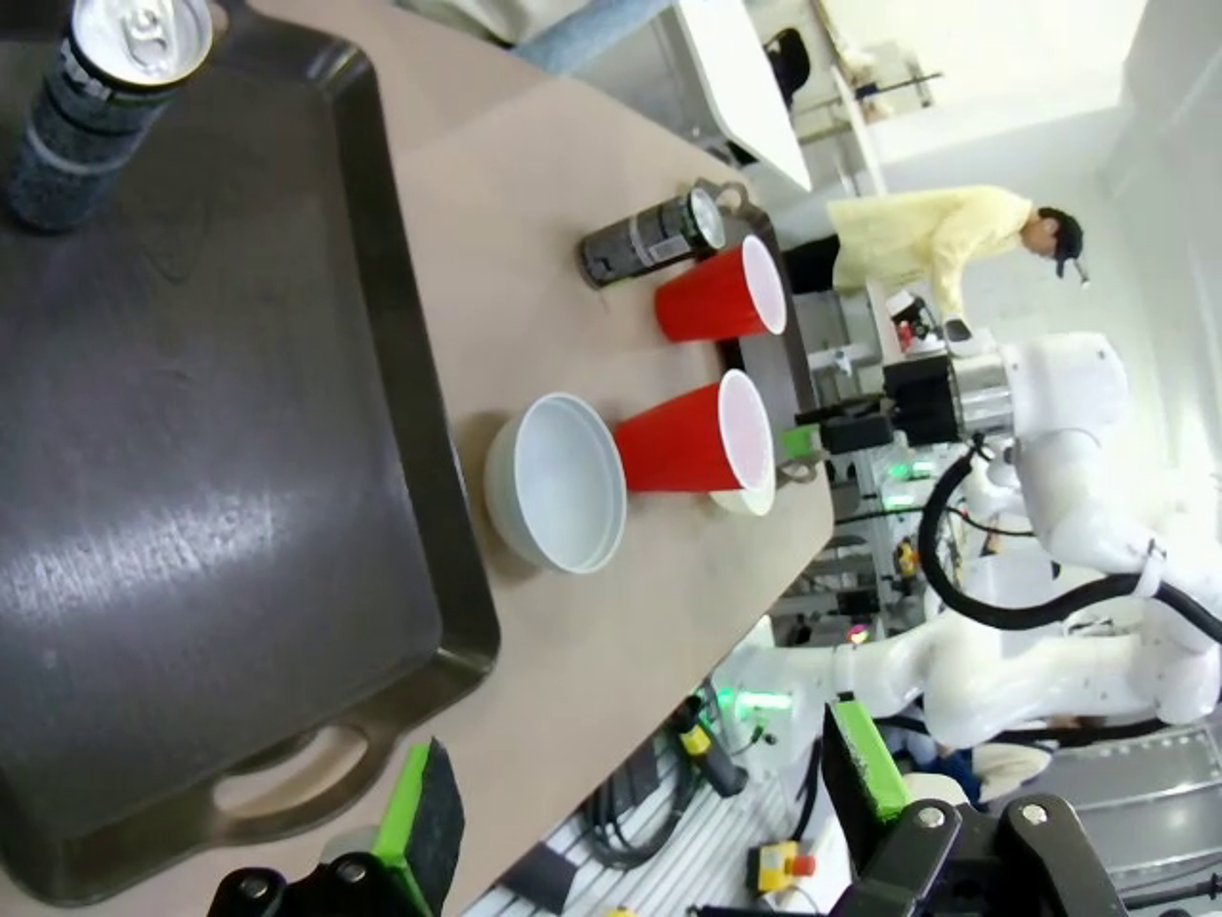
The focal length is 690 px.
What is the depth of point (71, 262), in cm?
22.3
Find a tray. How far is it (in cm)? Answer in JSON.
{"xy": [243, 568], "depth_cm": 28.6}
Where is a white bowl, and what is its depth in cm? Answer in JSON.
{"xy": [554, 472], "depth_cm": 46.2}
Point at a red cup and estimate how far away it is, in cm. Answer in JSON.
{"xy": [732, 297], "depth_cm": 56.4}
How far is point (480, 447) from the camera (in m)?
0.423
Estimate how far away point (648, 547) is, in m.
0.576
